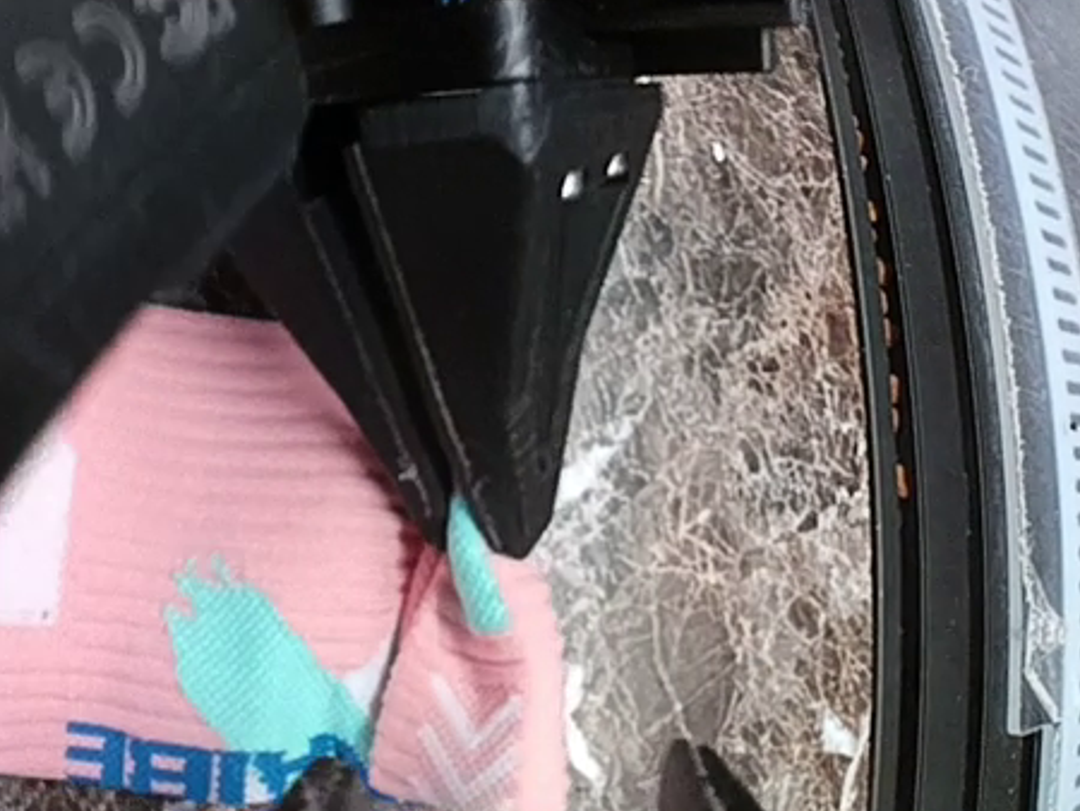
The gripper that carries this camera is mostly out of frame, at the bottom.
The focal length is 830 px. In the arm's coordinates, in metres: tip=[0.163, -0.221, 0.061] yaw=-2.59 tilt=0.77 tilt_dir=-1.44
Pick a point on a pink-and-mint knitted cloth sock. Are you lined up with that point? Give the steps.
Pink-and-mint knitted cloth sock: pixel (195, 605)
Spot straight below the gripper: (437, 741)
Offset right in the image ≈ -0.037 m
Offset up in the image ≈ 0.022 m
Image right, in the arm's axes = (cos(yaw), sin(yaw)) = (cos(-2.59), sin(-2.59)) = (-0.852, -0.524)
Image up, in the arm's axes = (-sin(yaw), cos(yaw)) = (0.524, -0.852)
Move = offset right × image right + offset up × image up = -0.037 × (-0.852, -0.524) + 0.022 × (0.524, -0.852) = (0.043, 0.001) m
New position = tip + move = (0.163, -0.221) + (0.043, 0.001) = (0.206, -0.220) m
Distance to move = √(0.043² + 0.001²) = 0.043 m
Lined up (within 0.02 m)? 0.043 ≥ 0.02, so no
